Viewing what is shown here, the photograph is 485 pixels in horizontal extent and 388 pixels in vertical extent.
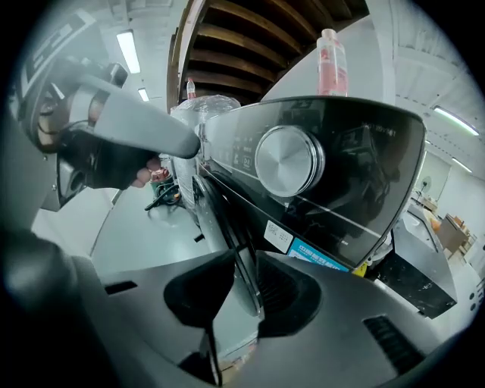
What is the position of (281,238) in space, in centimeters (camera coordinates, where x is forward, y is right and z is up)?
(13.8, 4.8, -5.4)

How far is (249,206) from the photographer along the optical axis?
179 millimetres

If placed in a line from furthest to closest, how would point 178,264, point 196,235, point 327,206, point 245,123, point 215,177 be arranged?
1. point 196,235
2. point 215,177
3. point 245,123
4. point 327,206
5. point 178,264

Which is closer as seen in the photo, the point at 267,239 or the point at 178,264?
the point at 178,264

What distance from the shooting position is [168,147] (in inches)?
2.82

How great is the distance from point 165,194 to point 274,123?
52.83 inches

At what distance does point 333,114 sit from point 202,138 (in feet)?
1.010

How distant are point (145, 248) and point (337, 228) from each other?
1.304 metres

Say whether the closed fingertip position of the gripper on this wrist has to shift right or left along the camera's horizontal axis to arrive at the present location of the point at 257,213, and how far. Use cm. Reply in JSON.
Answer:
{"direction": "right", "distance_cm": 2.7}

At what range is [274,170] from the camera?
106 millimetres

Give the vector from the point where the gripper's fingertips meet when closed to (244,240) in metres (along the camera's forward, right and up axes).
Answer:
(0.088, 0.008, -0.026)

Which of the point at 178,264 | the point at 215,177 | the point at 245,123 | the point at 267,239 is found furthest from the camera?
the point at 215,177

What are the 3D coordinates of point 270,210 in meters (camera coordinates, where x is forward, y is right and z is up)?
(0.142, 0.034, -0.019)

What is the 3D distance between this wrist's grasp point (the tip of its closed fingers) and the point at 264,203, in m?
0.068

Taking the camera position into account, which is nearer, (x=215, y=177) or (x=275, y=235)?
(x=275, y=235)

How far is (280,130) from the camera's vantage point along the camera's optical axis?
0.089 m

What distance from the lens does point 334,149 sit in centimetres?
7.1

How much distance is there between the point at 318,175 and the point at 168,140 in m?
0.116

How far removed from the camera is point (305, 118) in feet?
0.265

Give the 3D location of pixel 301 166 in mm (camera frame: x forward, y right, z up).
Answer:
(84, 45, 23)

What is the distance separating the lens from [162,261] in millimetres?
732

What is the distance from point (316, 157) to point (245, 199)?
4.88 inches

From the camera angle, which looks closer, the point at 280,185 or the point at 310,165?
the point at 310,165

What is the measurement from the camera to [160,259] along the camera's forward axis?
0.744 m

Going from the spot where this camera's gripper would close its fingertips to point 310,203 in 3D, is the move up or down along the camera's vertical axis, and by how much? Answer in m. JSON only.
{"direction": "up", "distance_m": 0.045}

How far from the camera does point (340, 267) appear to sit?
0.268 feet

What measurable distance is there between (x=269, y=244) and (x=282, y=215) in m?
0.059
